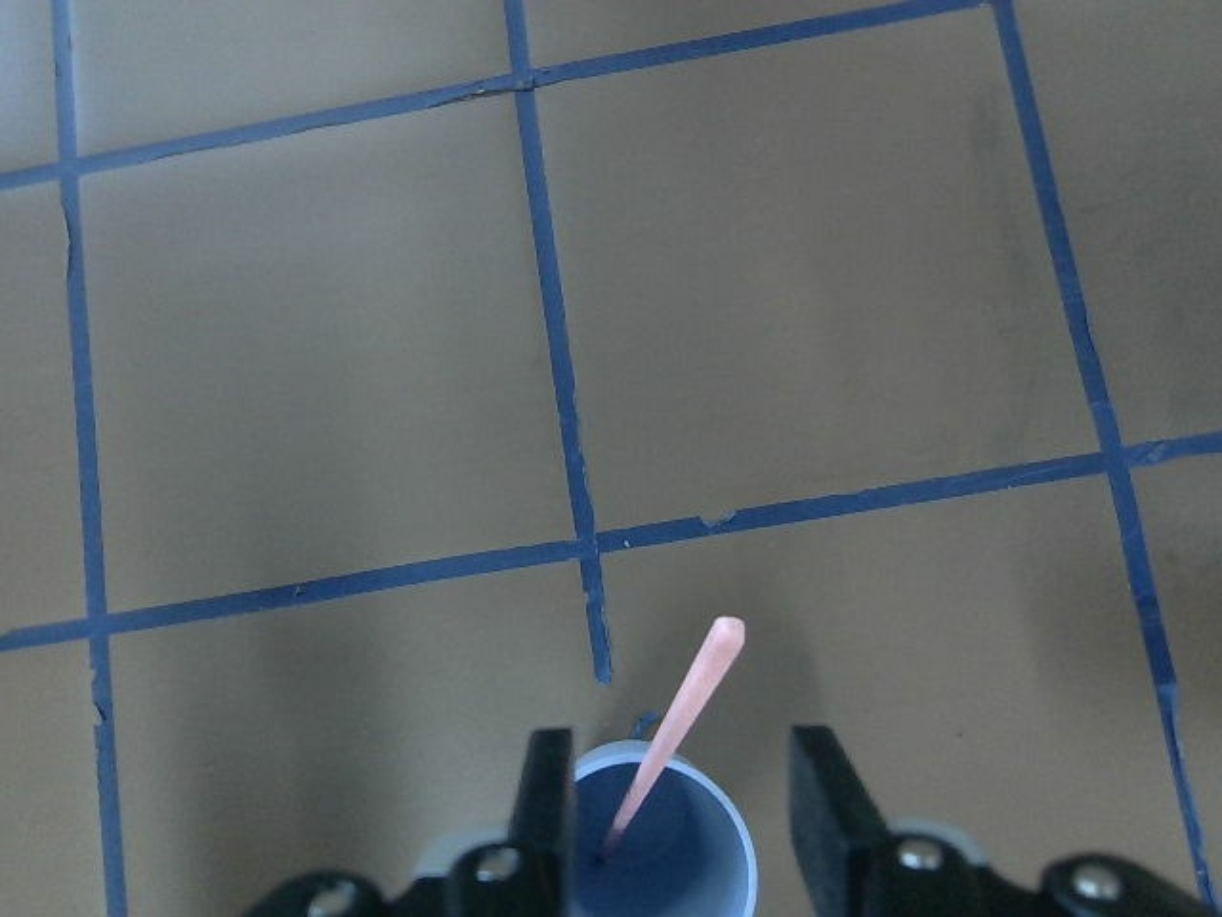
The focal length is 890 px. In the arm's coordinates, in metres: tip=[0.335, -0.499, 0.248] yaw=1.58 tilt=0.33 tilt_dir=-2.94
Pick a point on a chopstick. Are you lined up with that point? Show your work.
Chopstick: pixel (680, 725)
Where the gripper would land: (681, 731)
Offset right in the picture ≈ 0.000 m
Offset up in the picture ≈ 0.002 m
Picture right, in the arm's axes = (cos(yaw), sin(yaw)) = (cos(1.58), sin(1.58)) = (-0.009, 1.000)
Picture up, in the arm's axes = (-sin(yaw), cos(yaw)) = (-1.000, -0.009)
Move = offset right · picture right + offset up · picture up = 0.000 · (-0.009, 1.000) + 0.002 · (-1.000, -0.009) = (-0.002, 0.000) m
Target = tip + move = (0.335, -0.499) + (-0.002, 0.000) = (0.333, -0.499) m
Length of the move = √((-0.002)² + 0.000²) = 0.002 m
Lined up (within 0.02 m)? 0.002 < 0.02, so yes
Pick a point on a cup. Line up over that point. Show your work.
Cup: pixel (659, 860)
Where the gripper would land: (681, 731)
Offset right in the picture ≈ -0.012 m
Offset up in the picture ≈ -0.066 m
Picture right, in the arm's axes = (cos(yaw), sin(yaw)) = (cos(1.58), sin(1.58)) = (-0.009, 1.000)
Picture up, in the arm's axes = (-sin(yaw), cos(yaw)) = (-1.000, -0.009)
Move = offset right · picture right + offset up · picture up = -0.012 · (-0.009, 1.000) + (-0.066) · (-1.000, -0.009) = (0.066, -0.011) m
Target = tip + move = (0.335, -0.499) + (0.066, -0.011) = (0.401, -0.510) m
Length of the move = √(0.066² + (-0.011)²) = 0.067 m
Lined up to begin with (within 0.02 m)? 0.067 ≥ 0.02, so no
